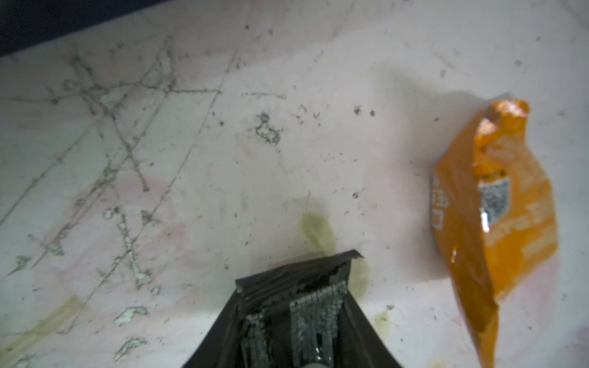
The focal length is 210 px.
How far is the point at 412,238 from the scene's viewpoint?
0.325ft

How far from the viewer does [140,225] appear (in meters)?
0.094

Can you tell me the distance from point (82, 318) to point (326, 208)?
132 millimetres

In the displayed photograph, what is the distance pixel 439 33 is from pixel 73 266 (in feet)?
0.613

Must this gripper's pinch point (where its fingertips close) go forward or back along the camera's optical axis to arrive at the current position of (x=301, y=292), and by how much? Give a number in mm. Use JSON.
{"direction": "back", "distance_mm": 24}

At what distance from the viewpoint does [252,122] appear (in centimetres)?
8.6

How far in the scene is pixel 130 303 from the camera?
0.102 metres

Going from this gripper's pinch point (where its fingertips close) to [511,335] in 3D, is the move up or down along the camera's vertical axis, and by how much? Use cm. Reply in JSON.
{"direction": "down", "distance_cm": 3.0}

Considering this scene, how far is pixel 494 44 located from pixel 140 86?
0.469 feet

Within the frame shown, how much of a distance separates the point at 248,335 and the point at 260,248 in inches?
1.39

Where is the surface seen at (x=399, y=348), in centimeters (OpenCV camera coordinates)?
(6.0, 8.6, 11.3)

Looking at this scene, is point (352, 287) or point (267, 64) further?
point (352, 287)

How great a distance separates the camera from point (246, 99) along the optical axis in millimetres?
84

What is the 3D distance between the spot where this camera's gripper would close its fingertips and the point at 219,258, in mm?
37

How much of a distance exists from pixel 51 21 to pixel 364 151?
0.129 m

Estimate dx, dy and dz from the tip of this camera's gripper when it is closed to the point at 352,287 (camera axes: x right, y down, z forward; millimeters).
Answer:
(31, 0, 8)

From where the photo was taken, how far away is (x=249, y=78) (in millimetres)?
83

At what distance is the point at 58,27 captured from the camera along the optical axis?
76 mm

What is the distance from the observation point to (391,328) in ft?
0.360

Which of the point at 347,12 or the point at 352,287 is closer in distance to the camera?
the point at 347,12

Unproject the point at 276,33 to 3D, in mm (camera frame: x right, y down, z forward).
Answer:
(-5, -53, 80)

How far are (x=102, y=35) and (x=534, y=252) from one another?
17.2 cm

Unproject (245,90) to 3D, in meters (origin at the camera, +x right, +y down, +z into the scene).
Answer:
(-0.018, -0.034, 0.084)

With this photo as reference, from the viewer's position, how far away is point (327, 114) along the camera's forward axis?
87mm
